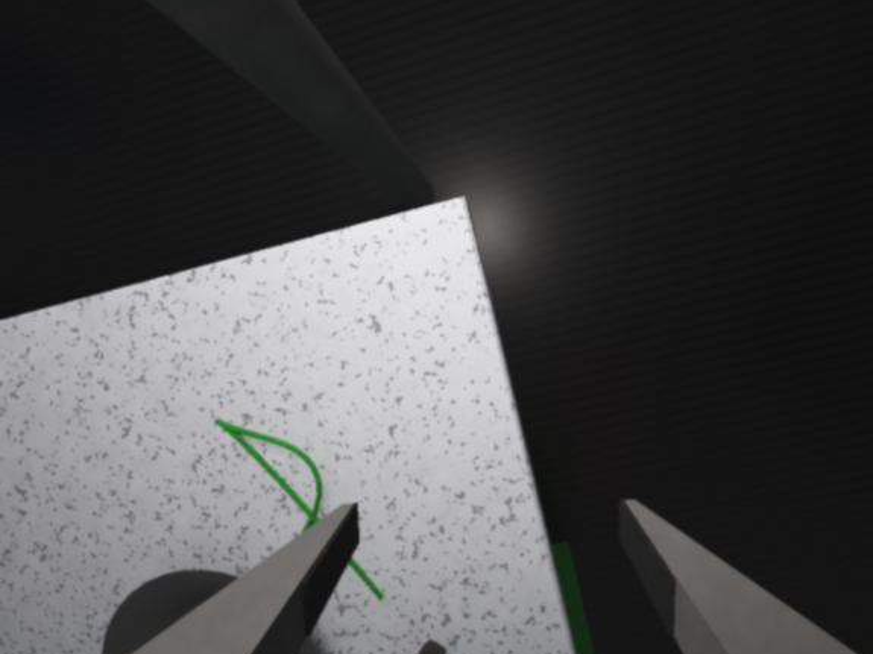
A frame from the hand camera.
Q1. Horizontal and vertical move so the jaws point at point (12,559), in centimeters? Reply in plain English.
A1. Go 35.2 centimetres left and 13.3 centimetres down.

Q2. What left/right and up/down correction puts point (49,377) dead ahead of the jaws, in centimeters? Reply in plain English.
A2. 30.6 centimetres left and 0.5 centimetres up, then it's aligned.

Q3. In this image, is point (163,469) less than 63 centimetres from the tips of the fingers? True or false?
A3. True

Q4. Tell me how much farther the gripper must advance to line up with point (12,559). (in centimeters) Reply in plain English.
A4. Around 15.6 centimetres to go.

